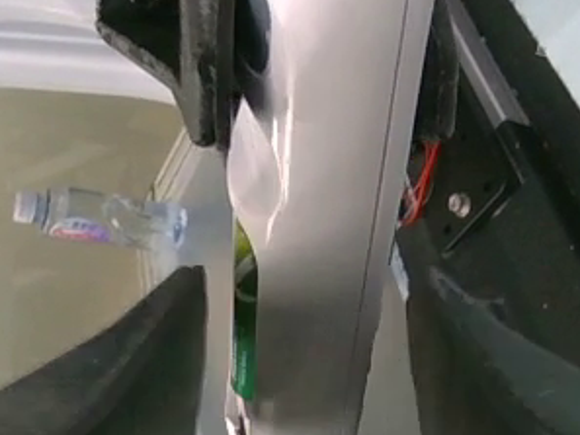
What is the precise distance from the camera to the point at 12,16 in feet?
1.09

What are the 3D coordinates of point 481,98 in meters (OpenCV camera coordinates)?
(0.114, -0.071, 0.450)

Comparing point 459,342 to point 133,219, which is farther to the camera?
point 133,219

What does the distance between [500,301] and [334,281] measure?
0.33 m

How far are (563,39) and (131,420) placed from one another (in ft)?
1.24

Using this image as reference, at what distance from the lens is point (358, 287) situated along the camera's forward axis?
0.11 metres

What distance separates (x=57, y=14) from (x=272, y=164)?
0.25 m

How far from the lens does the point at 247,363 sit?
0.13 m

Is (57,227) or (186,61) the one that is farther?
(57,227)

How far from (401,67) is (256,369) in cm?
5.9

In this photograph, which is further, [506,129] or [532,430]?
[506,129]

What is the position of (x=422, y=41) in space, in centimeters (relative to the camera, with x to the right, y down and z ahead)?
(1.6, -2.1, 9.0)

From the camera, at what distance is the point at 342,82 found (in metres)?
0.09

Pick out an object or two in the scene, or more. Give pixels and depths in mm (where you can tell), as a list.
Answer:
- water bottle [96, 221]
- green battery [245, 301]: 126 mm

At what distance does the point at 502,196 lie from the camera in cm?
42.0

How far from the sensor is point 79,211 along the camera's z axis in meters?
0.81

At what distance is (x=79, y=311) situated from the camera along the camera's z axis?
1.29m

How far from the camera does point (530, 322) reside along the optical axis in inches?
15.63
